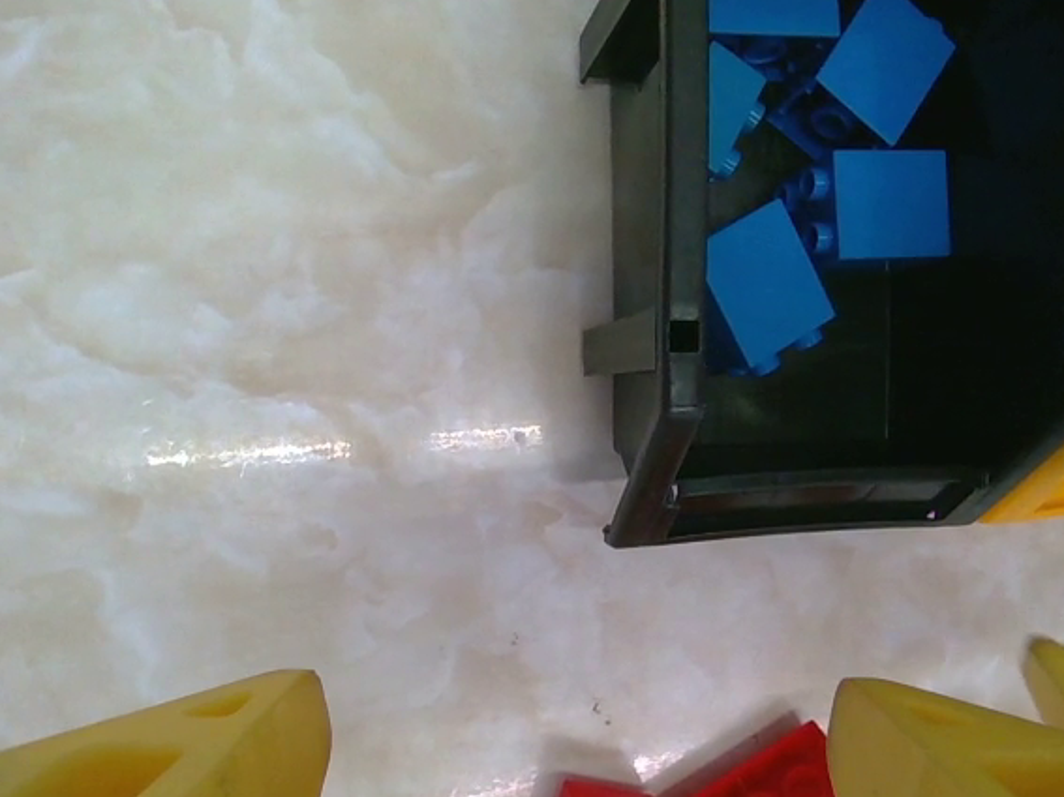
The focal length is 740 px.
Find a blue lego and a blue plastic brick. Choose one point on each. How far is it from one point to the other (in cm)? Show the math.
Blue lego: pixel (759, 23), depth ≈ 20.5 cm
Blue plastic brick: pixel (892, 53), depth ≈ 21.4 cm
Difference in the image plane ≈ 4.2 cm
Depth difference = 21.4 - 20.5 = 0.9 cm
Distance = √(difference in the image plane² + depth difference²) = √(4.2² + 0.9²) = 4.3 cm
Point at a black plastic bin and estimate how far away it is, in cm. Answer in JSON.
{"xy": [957, 366], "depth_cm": 22.5}
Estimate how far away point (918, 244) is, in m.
0.220
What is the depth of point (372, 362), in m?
0.220
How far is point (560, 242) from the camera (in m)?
0.231
